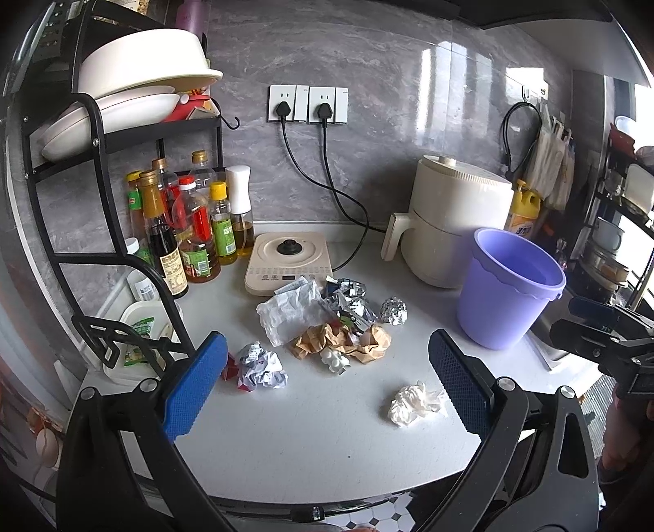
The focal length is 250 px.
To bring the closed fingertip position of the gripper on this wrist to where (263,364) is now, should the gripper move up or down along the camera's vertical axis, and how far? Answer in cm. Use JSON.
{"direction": "down", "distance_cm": 9.2}

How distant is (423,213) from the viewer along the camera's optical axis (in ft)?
1.593

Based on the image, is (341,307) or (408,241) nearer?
(341,307)

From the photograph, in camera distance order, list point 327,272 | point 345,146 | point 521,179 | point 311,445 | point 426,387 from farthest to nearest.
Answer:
point 521,179 > point 345,146 > point 327,272 > point 426,387 > point 311,445

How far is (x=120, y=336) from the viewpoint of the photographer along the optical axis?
0.842 ft

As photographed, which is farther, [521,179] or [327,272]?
[521,179]

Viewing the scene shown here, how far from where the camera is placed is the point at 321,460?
0.741 feet

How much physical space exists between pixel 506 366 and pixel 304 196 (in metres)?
0.577

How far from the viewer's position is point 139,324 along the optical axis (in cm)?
32.7

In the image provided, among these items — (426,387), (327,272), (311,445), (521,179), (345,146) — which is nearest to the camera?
(311,445)

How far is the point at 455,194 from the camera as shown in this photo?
40.3cm

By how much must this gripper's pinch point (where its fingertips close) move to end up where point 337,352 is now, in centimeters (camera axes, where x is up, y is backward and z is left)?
(-9.2, -21.0, -1.5)

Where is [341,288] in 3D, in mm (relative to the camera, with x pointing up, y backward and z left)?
(-45, -436, -27)

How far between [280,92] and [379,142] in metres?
0.261

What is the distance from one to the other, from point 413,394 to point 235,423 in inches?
9.24

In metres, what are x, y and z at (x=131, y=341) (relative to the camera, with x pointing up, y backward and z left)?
(-0.108, -0.256, 0.270)

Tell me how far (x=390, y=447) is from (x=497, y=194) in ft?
1.511

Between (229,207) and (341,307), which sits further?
(229,207)

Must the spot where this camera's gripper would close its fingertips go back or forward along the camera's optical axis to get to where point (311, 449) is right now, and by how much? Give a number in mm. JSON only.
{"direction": "forward", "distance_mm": 107}

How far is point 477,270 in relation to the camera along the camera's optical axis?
0.351 meters

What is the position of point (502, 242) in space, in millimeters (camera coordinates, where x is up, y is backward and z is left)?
(40, -414, -355)

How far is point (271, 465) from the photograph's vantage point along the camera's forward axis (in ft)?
0.704

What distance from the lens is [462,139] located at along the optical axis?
54.4 centimetres

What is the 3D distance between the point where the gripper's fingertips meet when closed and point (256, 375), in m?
0.201

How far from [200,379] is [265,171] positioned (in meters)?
0.553

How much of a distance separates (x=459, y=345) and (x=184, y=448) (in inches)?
17.72

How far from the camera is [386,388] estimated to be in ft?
1.037
